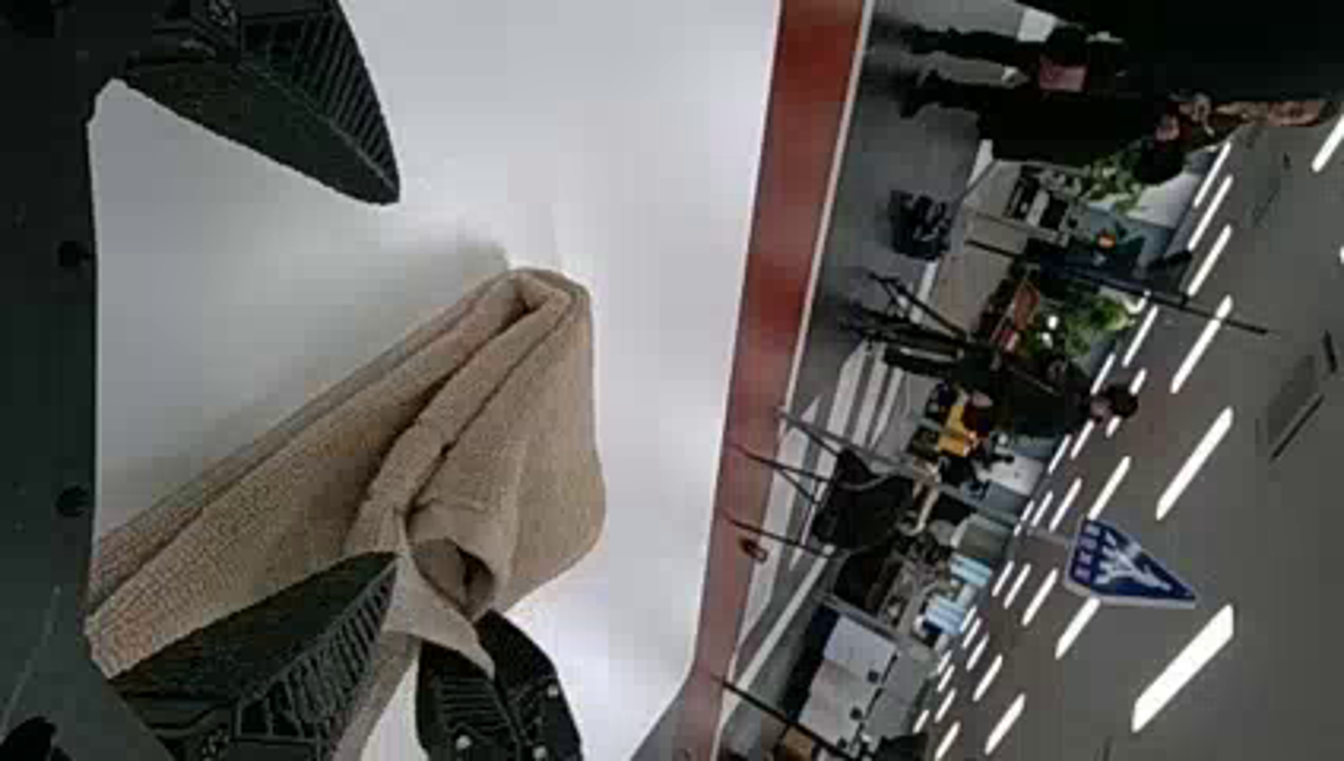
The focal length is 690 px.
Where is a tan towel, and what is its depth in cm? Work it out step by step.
Location: (432, 467)
Endpoints: (298, 413), (454, 647)
Size in pixels = sqrt((454 - 298)^2 + (647 - 413)^2) = 281 px
Actual size ≈ 10.9 cm
Depth = focal length * actual size / size in pixels = 690 * 10.9 / 281 = 26.8 cm
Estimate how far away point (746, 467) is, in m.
3.54
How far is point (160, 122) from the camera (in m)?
0.18
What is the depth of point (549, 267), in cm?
34.2
